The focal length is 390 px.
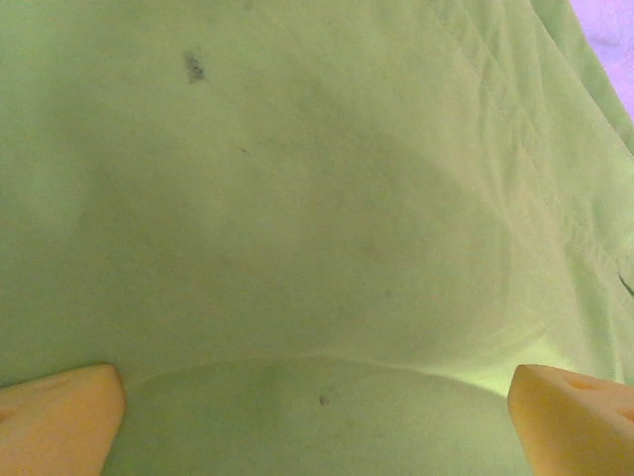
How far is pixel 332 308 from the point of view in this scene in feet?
0.387

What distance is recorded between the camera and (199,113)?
3.82 inches

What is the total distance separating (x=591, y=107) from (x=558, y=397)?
0.167 m

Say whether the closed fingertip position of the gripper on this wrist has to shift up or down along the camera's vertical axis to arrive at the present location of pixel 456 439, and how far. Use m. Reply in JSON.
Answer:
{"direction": "down", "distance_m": 0.041}

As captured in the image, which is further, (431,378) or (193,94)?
(431,378)

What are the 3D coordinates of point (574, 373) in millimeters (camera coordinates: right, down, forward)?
(58, 29, 85)

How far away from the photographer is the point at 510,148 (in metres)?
0.157

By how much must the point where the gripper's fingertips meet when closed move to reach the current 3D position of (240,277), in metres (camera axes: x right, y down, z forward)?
(-0.020, -0.025, 0.011)

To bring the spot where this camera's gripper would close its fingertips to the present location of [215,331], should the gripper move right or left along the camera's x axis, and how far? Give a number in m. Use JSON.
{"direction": "left", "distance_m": 0.026}

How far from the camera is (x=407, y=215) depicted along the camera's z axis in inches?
5.11

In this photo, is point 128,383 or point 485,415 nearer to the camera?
point 128,383

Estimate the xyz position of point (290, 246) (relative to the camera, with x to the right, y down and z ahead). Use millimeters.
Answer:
(-6, 2, 110)

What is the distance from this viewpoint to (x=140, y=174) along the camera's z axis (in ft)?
0.299

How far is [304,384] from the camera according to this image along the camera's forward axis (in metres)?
0.117

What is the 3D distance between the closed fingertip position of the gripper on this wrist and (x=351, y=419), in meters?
0.041

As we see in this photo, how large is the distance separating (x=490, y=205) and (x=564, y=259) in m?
0.067

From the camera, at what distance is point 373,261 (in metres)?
0.125

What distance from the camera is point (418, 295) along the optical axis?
134 millimetres

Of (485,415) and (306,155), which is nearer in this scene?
(306,155)

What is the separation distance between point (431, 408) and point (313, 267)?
74mm

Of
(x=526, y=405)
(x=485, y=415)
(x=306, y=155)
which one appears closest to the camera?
(x=526, y=405)

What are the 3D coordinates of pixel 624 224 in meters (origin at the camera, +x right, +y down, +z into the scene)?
(0.172, -0.008, 0.211)

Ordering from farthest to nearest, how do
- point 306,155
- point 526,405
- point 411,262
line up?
point 411,262 > point 306,155 > point 526,405

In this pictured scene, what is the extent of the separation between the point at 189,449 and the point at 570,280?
18.3 cm

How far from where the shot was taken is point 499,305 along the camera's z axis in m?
0.154

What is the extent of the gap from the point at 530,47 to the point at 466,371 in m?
0.134

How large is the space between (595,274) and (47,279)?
237mm
